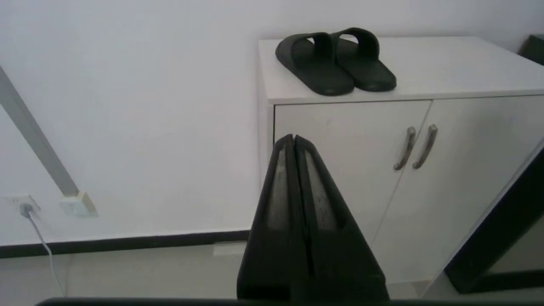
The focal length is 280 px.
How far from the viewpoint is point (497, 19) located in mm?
591

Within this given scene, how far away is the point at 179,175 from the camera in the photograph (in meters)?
0.741

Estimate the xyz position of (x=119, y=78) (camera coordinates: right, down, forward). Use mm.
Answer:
(-309, -158, 569)

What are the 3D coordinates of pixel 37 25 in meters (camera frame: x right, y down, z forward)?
(-0.419, -0.234, 0.499)

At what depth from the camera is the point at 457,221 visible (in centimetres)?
56.8

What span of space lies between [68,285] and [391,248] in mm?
923

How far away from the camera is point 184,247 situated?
36.02 inches

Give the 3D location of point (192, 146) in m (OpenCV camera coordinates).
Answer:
(-0.191, -0.022, 0.687)

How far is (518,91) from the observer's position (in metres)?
0.391

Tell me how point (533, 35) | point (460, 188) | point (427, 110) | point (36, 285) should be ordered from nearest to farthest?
point (427, 110), point (460, 188), point (533, 35), point (36, 285)

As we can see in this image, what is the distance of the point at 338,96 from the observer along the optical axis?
357 mm

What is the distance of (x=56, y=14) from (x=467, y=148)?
2.426 feet

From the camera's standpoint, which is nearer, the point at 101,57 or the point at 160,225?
the point at 101,57

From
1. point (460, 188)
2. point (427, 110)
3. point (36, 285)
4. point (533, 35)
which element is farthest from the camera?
point (36, 285)

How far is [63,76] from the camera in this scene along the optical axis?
1.820 feet

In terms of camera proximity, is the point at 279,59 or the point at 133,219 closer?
the point at 279,59

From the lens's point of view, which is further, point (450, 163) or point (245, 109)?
point (245, 109)

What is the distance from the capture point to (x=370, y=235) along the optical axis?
585mm

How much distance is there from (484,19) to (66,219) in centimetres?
117.4

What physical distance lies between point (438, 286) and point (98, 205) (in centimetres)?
105.6

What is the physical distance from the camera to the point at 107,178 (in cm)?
72.3

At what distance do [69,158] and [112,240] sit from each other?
325 millimetres

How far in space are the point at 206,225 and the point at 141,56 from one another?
1.760 ft
